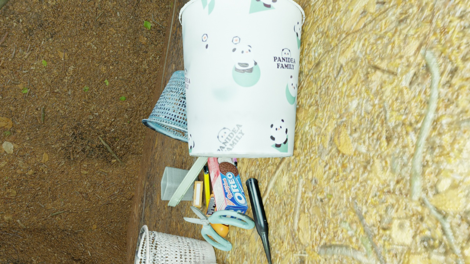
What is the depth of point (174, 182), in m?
1.119
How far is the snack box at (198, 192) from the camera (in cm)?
104.8
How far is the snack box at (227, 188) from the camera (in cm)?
82.7
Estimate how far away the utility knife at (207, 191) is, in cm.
91.4
